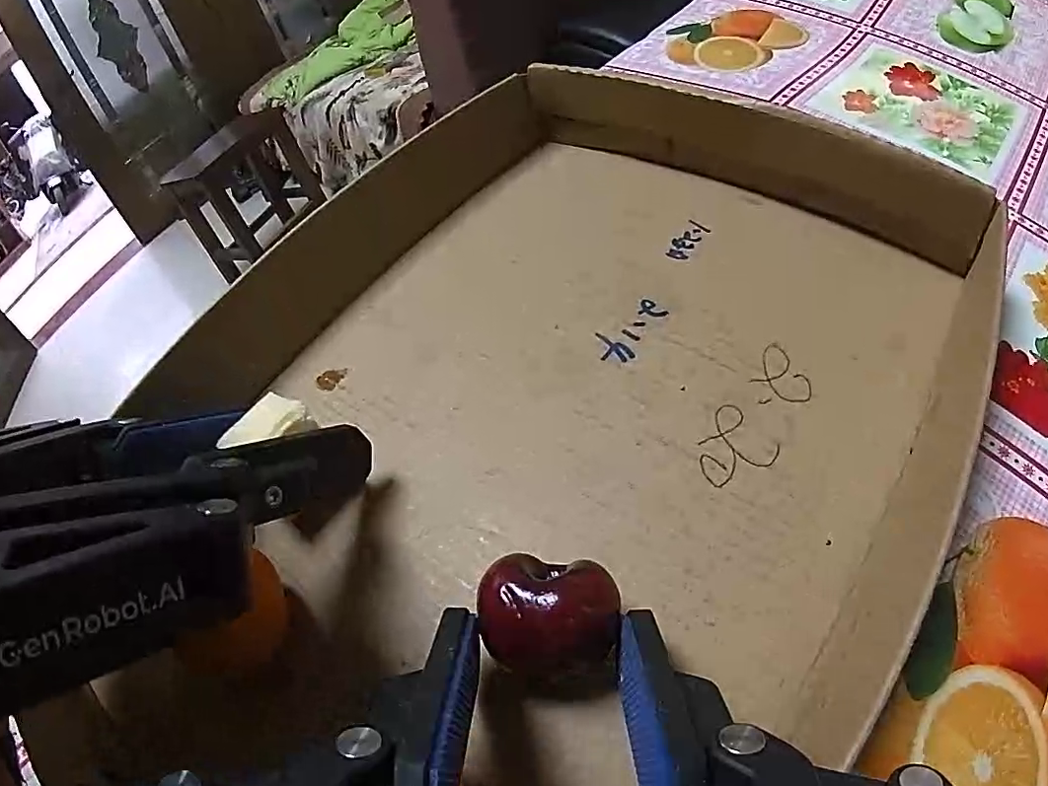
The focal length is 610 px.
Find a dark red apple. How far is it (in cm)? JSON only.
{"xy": [545, 617], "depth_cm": 11.4}
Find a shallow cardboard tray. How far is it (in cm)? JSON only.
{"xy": [440, 310], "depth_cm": 20.1}
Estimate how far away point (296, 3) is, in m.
2.149
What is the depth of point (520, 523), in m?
0.152
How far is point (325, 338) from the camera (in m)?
0.208
